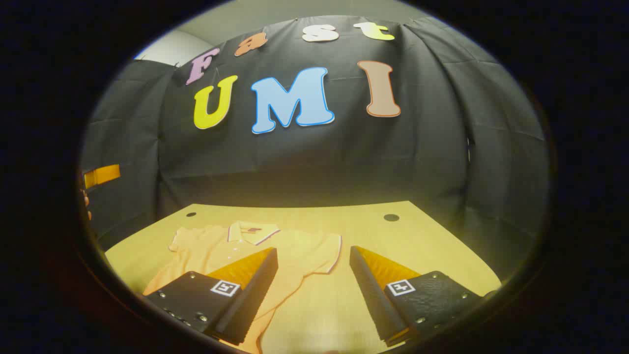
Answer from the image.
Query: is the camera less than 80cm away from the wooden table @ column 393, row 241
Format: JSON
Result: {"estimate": true}
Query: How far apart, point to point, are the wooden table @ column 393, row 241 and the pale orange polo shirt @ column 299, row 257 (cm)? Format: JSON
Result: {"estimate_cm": 24.1}
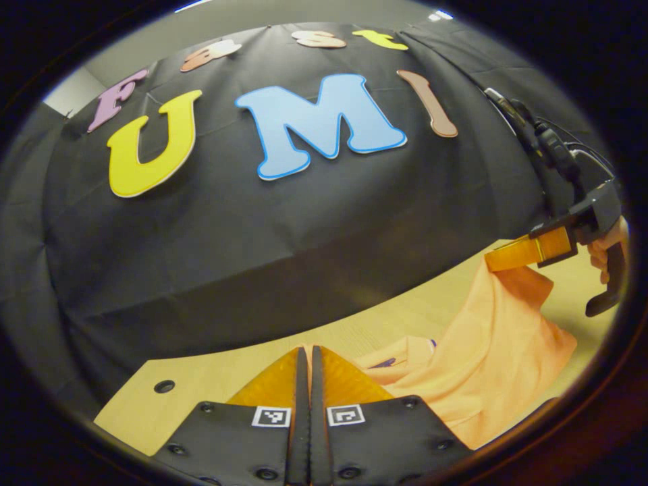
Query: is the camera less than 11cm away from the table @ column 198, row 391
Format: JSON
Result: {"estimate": false}
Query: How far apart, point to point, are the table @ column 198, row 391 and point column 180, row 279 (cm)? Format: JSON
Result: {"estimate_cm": 28.6}
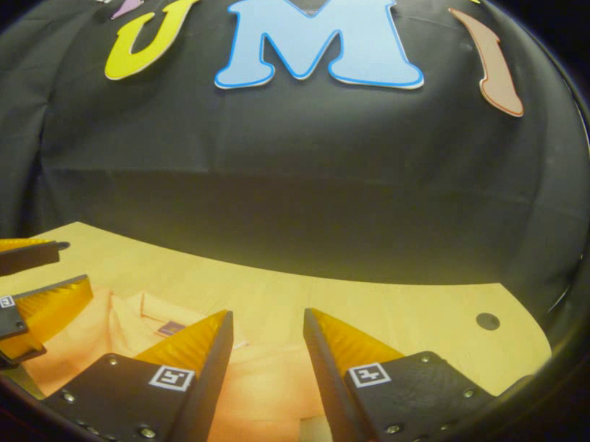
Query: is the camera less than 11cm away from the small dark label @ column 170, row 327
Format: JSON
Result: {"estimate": false}
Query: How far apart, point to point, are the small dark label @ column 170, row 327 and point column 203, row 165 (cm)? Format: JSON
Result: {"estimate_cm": 29.7}
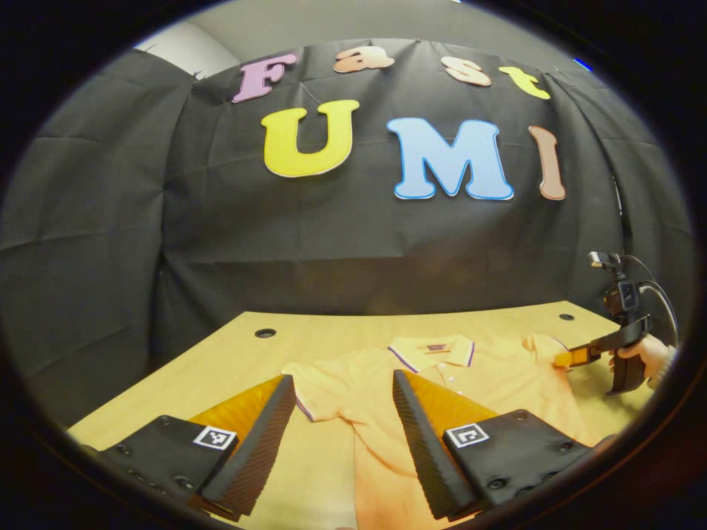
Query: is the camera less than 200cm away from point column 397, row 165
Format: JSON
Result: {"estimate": true}
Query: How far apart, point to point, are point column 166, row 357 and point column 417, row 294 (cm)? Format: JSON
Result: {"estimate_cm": 118.4}
